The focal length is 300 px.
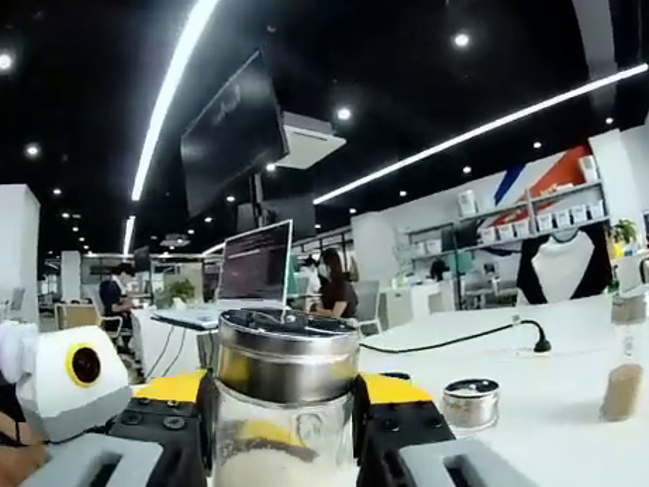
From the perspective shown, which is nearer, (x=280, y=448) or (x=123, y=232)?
(x=280, y=448)

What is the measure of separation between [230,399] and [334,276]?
2.326 metres

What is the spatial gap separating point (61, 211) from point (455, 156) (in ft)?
25.242

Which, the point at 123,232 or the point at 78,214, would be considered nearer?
the point at 78,214

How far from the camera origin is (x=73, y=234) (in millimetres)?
4898

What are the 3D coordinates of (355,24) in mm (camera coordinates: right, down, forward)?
(348, -1926, 2109)

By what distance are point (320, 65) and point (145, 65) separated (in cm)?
172.2

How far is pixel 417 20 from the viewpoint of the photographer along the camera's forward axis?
2.030 m

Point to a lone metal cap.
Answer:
(472, 401)

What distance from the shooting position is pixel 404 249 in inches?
216.63

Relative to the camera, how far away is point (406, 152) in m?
4.541

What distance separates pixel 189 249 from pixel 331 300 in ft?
15.197

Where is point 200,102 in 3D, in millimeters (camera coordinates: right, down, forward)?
(-1340, -1600, 2848)

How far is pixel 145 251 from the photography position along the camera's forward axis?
12.332 feet

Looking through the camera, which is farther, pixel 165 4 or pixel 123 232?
pixel 123 232

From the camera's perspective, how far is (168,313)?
31.28 inches

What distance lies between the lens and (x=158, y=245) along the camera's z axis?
5776 millimetres

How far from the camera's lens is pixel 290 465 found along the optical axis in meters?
0.079
